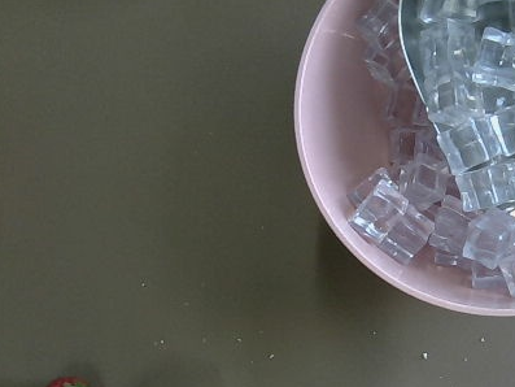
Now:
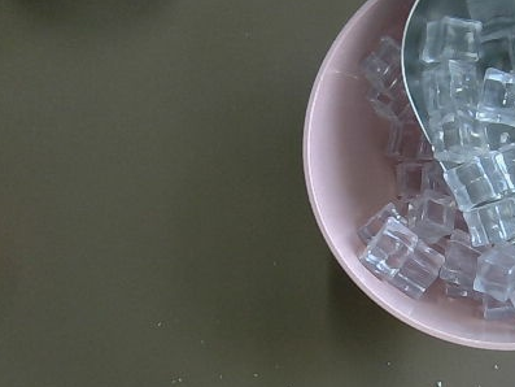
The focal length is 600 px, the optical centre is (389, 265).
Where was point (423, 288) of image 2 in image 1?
[411, 254]
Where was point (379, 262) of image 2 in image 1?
[368, 226]
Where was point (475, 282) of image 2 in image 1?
[464, 249]
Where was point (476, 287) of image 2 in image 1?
[466, 254]
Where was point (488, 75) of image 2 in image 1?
[486, 36]
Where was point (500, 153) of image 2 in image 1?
[494, 116]
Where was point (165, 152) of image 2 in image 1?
[154, 109]
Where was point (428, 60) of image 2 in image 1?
[426, 19]
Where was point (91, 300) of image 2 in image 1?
[73, 258]
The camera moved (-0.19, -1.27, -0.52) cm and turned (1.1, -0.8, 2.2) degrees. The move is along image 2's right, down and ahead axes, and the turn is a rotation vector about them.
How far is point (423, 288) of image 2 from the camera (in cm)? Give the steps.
Match in image 1: (411, 254)
Lens distortion: small
With the camera's turn undone = (411, 254) rotated by (-1.1, 0.8, -2.2) degrees = (419, 265)
Disparity in y = 265 − 288 = -23 px
Pixels from centre = 265 − 265 = 0 px
Depth = (focal length × move down − pixels from centre × move ahead) / disparity = (600 × (-1.27) − 0 × (-0.52)) / (-23) = (-762 − 0) / (-23) = -762 / (-23) = 33.1 cm
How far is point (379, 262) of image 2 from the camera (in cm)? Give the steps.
Match in image 1: (368, 226)
Lens distortion: small
With the camera's turn undone = (368, 226) rotated by (-1.1, 0.8, -2.2) degrees = (375, 238)
Disparity in y = 238 − 262 = -24 px
Pixels from centre = 238 − 265 = -27 px
Depth = (focal length × move down − pixels from centre × move ahead) / disparity = (600 × (-1.27) − (-27) × (-0.52)) / (-24) = (-762 − 14.04) / (-24) = -776.04 / (-24) = 32.3 cm
